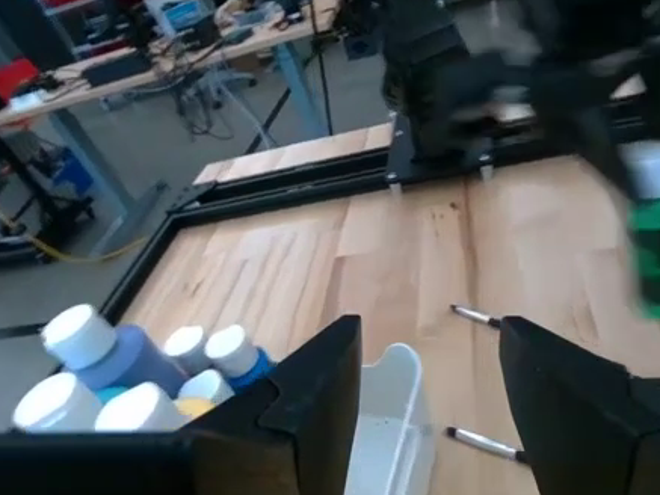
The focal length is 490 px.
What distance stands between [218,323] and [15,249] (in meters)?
2.748

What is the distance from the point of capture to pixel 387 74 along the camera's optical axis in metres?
0.502

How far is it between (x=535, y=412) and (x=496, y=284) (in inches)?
13.47

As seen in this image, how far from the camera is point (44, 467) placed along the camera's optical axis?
0.038m

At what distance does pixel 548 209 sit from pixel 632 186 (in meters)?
0.242

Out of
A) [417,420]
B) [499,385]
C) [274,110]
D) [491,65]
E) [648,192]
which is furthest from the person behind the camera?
[274,110]

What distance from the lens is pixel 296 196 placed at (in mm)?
625

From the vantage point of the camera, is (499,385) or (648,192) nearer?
(648,192)

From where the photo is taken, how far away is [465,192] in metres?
0.527

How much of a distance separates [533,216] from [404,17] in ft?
0.749

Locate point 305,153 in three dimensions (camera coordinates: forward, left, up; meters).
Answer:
(0.737, 0.033, 0.140)

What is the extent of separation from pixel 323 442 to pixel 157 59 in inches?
85.91

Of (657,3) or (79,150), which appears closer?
(657,3)

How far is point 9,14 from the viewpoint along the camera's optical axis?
455.0 cm

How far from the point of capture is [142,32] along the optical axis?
2.141 metres

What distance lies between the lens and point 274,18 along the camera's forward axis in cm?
193.2

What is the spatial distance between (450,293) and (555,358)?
1.141ft

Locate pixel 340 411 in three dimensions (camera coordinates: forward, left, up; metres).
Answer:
(0.084, -0.002, -0.028)

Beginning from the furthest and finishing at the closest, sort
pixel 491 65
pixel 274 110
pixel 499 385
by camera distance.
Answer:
1. pixel 274 110
2. pixel 499 385
3. pixel 491 65

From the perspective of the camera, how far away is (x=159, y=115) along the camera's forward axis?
4351mm

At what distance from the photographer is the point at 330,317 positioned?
0.450 metres

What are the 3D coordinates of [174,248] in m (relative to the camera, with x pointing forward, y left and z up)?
(0.652, 0.196, -0.001)

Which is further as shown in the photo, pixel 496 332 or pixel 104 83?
pixel 104 83
